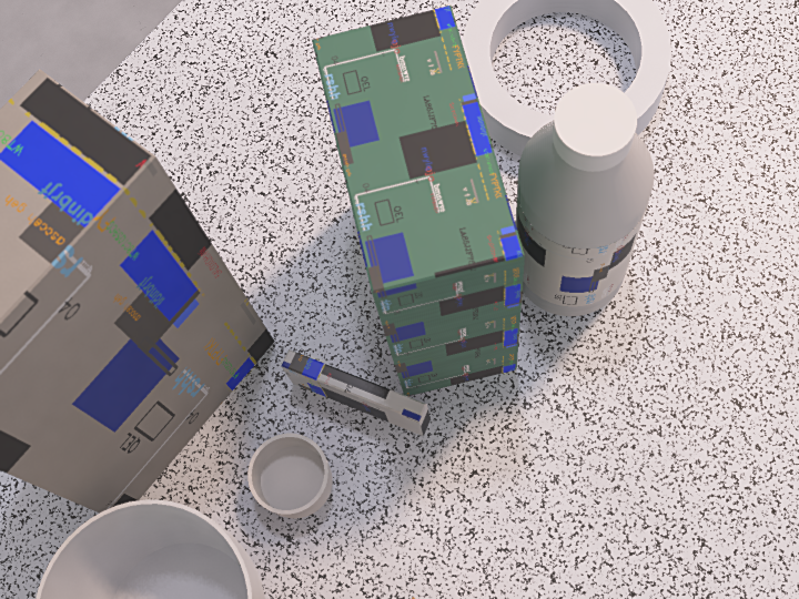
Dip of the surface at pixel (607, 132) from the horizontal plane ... 0°
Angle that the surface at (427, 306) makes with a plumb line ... 0°
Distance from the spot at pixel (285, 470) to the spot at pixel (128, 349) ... 4.9 inches
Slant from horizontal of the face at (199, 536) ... 73°
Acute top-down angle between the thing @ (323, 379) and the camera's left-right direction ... 23°
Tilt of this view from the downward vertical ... 20°
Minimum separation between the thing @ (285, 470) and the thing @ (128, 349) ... 1.4 inches
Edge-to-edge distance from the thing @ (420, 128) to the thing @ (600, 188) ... 0.5 inches
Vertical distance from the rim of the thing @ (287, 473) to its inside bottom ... 0.7 inches
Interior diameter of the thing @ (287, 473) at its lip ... 1.3 inches
